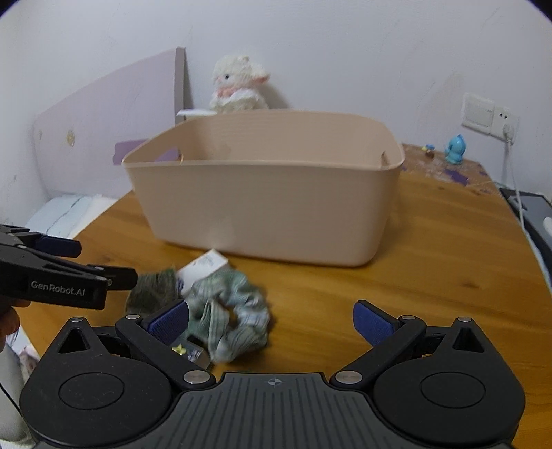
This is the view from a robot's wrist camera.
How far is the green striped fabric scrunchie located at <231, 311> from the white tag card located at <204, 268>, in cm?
Roughly 6.8 cm.
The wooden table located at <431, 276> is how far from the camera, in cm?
About 24.5 cm.
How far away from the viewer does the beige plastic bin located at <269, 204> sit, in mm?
It's roughly 215 mm from the lens.
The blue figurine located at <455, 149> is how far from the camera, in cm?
About 46.2 cm from the camera.
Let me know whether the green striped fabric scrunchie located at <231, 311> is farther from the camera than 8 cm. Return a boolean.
True
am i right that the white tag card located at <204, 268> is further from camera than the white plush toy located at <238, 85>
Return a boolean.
False
